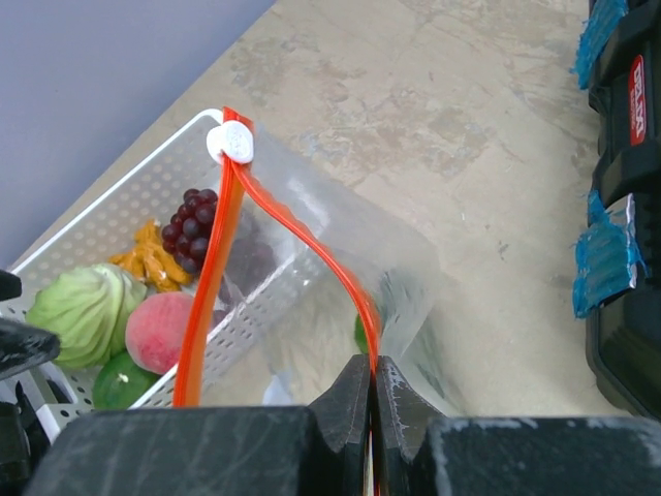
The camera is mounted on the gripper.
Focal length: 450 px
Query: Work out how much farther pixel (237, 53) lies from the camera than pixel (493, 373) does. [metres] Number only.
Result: 0.259
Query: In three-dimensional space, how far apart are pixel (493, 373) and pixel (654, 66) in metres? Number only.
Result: 0.271
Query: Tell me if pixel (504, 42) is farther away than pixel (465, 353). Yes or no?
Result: Yes
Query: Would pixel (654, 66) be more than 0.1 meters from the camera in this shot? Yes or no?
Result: Yes
